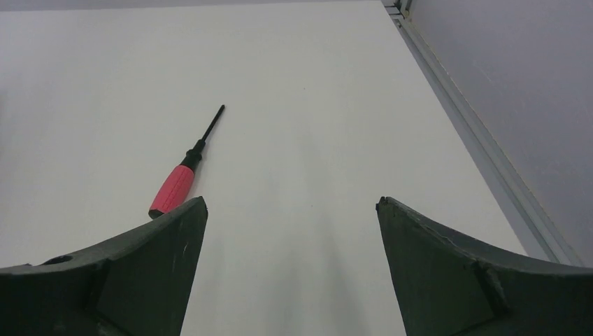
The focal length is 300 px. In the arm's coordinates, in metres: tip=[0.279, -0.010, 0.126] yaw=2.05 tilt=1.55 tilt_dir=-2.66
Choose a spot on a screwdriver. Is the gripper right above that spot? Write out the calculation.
Screwdriver: at (183, 171)
Going straight down, the gripper lands at: (290, 279)
Error right in the picture: about -0.103 m
Error up in the picture: about 0.095 m
Picture right, in the arm's axes = (cos(yaw), sin(yaw)) = (cos(2.05), sin(2.05)) = (-0.461, 0.887)
Picture up, in the arm's axes = (-sin(yaw), cos(yaw)) = (-0.887, -0.461)
Move = error right * picture right + error up * picture up = -0.103 * (-0.461, 0.887) + 0.095 * (-0.887, -0.461) = (-0.037, -0.135) m
Target = tip + move = (0.279, -0.010) + (-0.037, -0.135) = (0.242, -0.145) m
Distance to move = sqrt((-0.037)^2 + (-0.135)^2) = 0.140 m
Lined up (within 0.02 m)? 0.140 >= 0.02, so no
